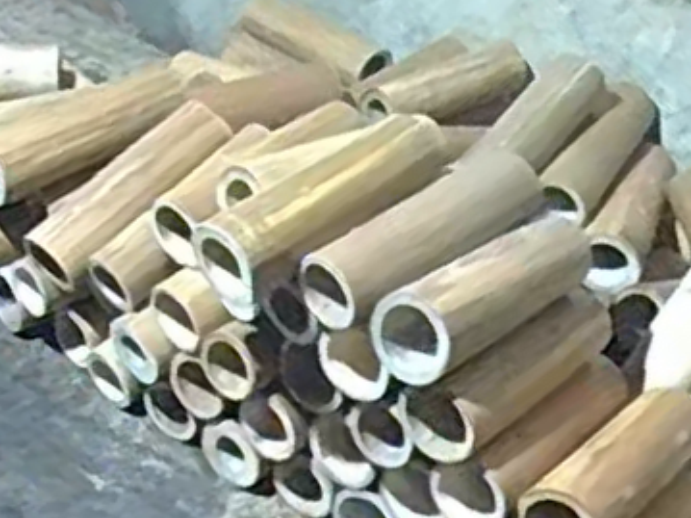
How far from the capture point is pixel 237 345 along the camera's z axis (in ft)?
2.585

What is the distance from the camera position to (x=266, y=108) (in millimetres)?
1032

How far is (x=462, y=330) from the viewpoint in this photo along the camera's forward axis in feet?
2.225

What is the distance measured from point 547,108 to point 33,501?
20.98 inches

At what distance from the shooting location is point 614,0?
1.115 meters

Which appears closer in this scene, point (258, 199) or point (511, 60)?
point (258, 199)

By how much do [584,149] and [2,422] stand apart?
0.546m

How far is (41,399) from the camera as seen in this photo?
35.12 inches

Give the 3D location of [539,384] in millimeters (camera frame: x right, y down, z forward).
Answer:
(125, 81, 754)

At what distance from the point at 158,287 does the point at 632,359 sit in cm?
36.0

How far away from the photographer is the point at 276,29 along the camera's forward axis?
125.1cm

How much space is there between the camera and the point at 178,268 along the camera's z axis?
32.70 inches

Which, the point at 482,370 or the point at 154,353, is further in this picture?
the point at 154,353

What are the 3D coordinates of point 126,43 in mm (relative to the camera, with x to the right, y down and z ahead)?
(-295, -291, 1523)

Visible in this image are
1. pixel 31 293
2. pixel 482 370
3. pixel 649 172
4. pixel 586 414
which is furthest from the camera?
pixel 649 172

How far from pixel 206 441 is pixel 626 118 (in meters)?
0.491

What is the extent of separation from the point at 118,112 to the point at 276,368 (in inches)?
10.58

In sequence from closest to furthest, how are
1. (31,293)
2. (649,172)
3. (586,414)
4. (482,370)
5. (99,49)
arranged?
(482,370)
(586,414)
(31,293)
(649,172)
(99,49)

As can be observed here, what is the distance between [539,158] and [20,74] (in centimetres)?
47.2

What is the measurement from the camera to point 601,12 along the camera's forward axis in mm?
1119

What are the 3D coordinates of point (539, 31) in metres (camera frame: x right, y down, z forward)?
(0.193, -0.227, 1.170)

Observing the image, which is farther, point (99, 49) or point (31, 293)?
point (99, 49)

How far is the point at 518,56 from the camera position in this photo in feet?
3.771
